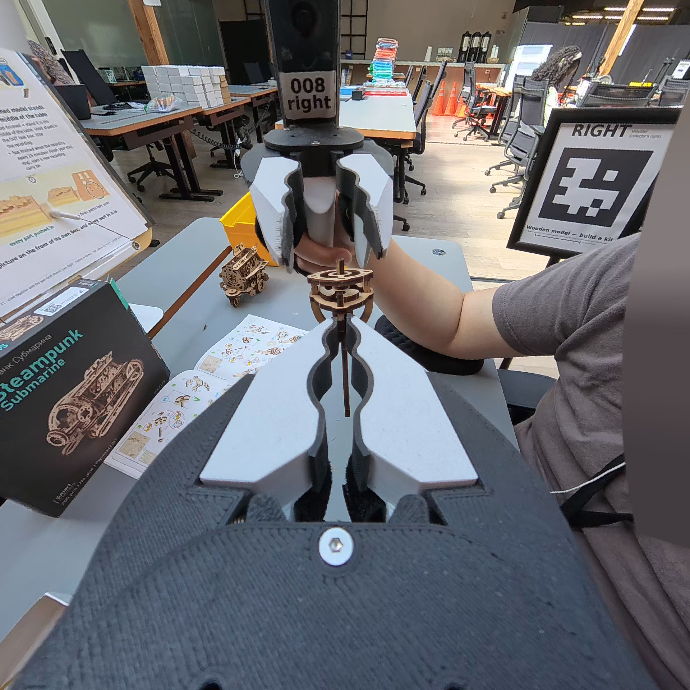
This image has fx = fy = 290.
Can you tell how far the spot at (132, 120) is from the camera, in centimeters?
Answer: about 191.7 cm
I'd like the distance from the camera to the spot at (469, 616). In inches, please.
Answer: about 1.7 in
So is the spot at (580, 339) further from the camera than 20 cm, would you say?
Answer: yes
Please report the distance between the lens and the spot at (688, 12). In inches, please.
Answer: about 183.8 in
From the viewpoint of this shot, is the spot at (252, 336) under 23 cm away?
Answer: no
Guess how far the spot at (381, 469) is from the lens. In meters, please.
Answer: about 0.068 m
